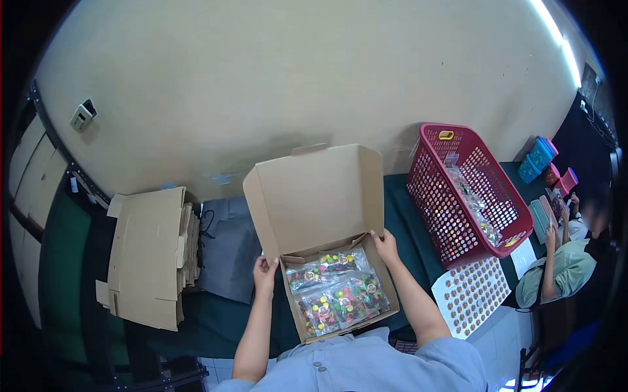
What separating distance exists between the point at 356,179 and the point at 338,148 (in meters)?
0.109

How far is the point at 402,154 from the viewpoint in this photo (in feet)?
2.626

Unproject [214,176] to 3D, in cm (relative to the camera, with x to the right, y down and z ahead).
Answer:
(-39.8, -8.7, 69.9)

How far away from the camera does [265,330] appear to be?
0.414m

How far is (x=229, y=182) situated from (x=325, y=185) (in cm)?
40.3

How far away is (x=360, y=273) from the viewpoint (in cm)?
65.2

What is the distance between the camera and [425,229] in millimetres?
752

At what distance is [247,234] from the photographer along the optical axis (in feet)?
2.358

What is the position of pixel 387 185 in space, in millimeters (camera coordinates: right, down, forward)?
(310, -60, 857)

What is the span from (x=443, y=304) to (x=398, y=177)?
0.585 meters

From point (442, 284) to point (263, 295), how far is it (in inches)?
25.73

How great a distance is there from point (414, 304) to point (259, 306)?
39.4cm

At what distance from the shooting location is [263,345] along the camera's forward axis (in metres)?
0.382

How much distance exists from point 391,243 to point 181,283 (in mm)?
654

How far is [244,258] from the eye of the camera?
661 millimetres

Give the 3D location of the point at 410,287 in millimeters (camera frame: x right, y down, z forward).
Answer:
(243, 232, 449)

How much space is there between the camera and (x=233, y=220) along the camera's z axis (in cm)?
74.4

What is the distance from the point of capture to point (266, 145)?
2.285 feet
